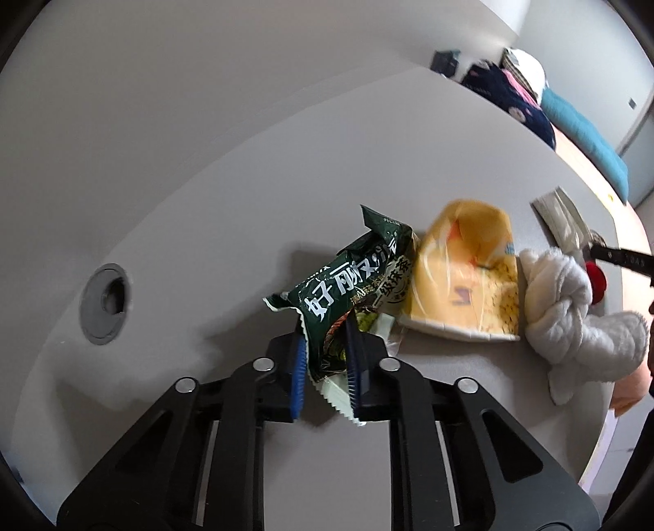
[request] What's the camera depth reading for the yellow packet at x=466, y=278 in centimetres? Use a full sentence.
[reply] In this image, the depth of the yellow packet at x=466, y=278 is roughly 13.0 cm.
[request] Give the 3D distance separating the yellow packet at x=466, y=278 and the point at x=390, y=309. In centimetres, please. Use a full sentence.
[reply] The 3D distance between the yellow packet at x=466, y=278 and the point at x=390, y=309 comes to 5.0 cm.
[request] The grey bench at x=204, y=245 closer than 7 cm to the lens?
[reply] no
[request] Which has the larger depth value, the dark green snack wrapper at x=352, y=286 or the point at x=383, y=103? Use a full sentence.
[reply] Of the dark green snack wrapper at x=352, y=286 and the point at x=383, y=103, the more remote from the camera is the point at x=383, y=103.
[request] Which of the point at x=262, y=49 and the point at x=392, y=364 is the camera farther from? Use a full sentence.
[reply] Between the point at x=262, y=49 and the point at x=392, y=364, the object deeper in the scene is the point at x=262, y=49.
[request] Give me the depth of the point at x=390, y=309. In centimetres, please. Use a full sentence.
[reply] The point at x=390, y=309 lies at roughly 12.8 cm from the camera.
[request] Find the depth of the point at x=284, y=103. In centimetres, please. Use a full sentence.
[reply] Seen from the camera, the point at x=284, y=103 lies at a depth of 21.2 cm.
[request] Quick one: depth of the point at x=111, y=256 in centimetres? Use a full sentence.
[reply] In this image, the depth of the point at x=111, y=256 is roughly 15.1 cm.
